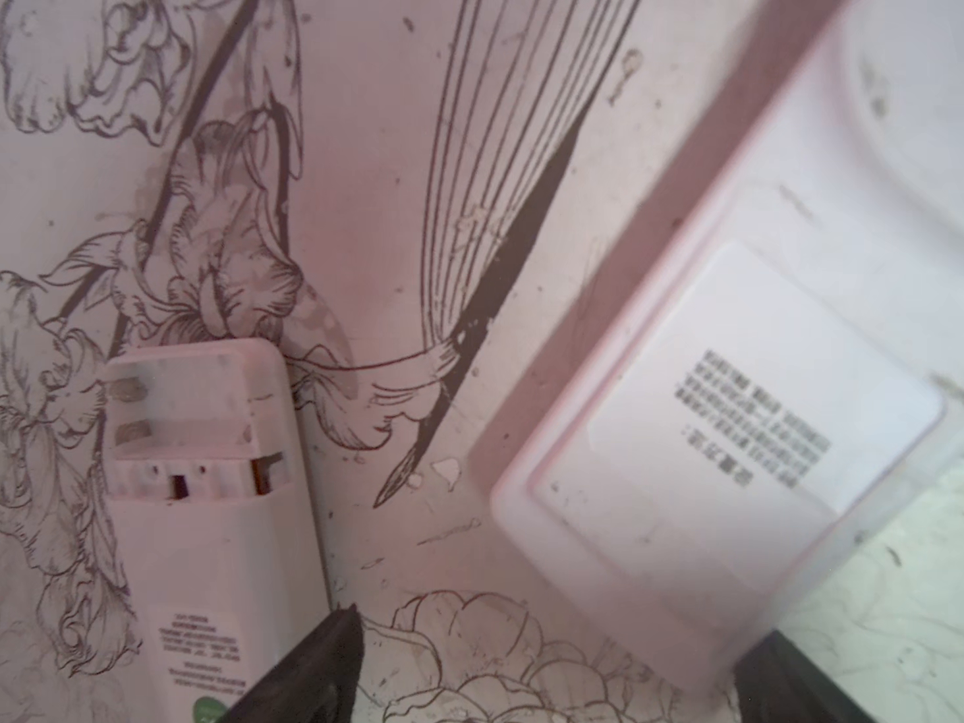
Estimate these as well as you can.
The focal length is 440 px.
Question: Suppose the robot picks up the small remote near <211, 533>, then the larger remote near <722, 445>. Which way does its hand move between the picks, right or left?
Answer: right

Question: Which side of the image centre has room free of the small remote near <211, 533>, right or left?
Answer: right

